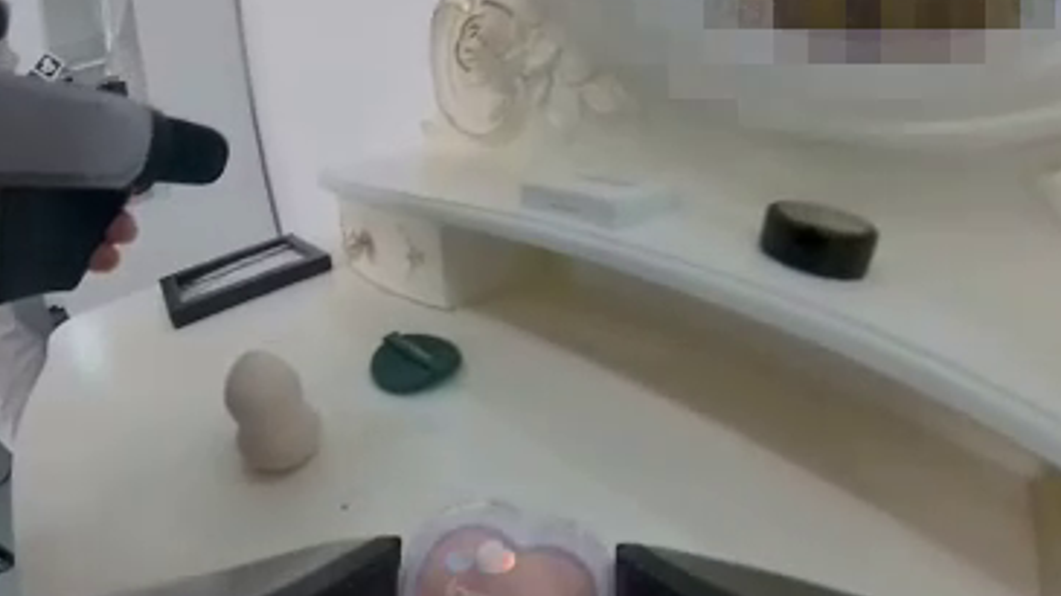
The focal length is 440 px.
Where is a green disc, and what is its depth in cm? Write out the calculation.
Location: (417, 361)
Opposite edges: (370, 364), (460, 364)
Size in pixels = 460 - 370 = 90 px
True size ≈ 5.5 cm
Distance = focal length · true size / size in pixels = 440 · 5.5 / 90 = 26.9 cm
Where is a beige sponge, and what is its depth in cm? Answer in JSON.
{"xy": [263, 411], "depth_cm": 17.5}
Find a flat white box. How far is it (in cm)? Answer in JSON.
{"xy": [594, 196], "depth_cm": 20.4}
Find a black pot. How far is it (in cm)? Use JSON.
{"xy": [821, 239], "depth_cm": 15.0}
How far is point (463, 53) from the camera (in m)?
0.329
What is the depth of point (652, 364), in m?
0.262
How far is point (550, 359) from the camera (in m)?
0.270
